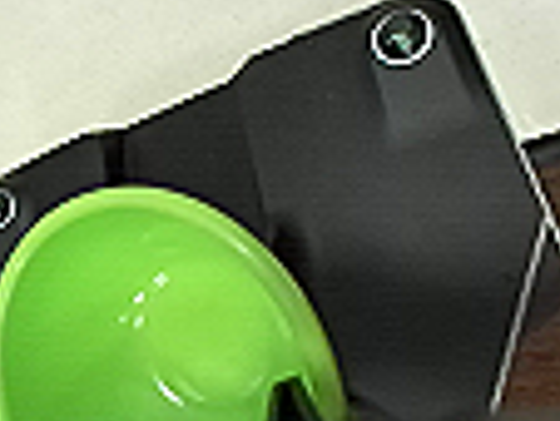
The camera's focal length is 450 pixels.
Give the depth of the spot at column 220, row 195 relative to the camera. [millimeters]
~502 millimeters

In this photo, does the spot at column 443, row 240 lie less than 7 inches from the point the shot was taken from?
no

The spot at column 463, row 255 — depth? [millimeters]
~385 millimeters

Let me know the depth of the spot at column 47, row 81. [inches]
~34.0 inches

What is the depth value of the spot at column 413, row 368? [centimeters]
~37.7 centimeters

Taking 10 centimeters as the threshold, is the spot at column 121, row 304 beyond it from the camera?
yes

